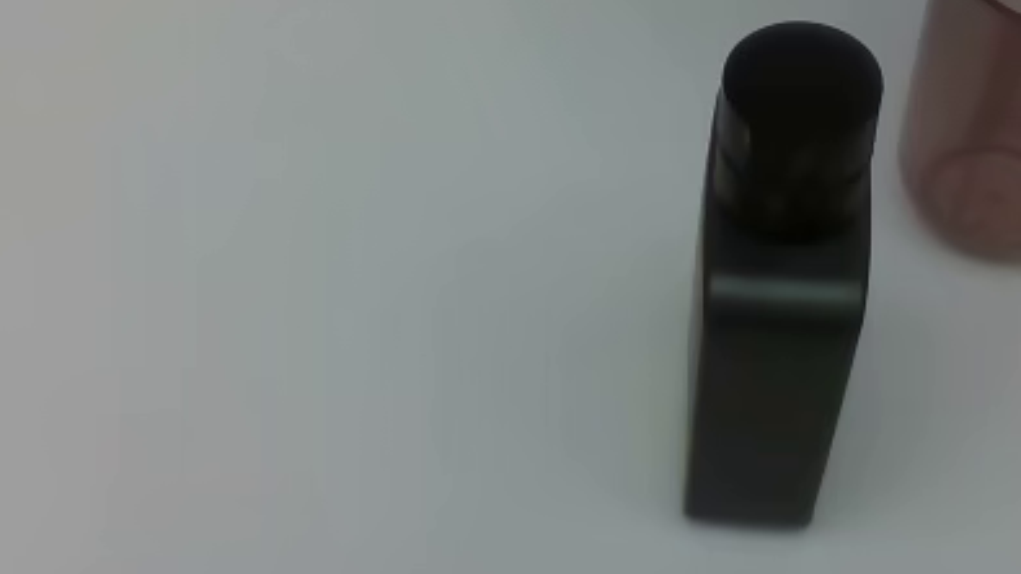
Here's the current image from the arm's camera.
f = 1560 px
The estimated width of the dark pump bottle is 3 centimeters.
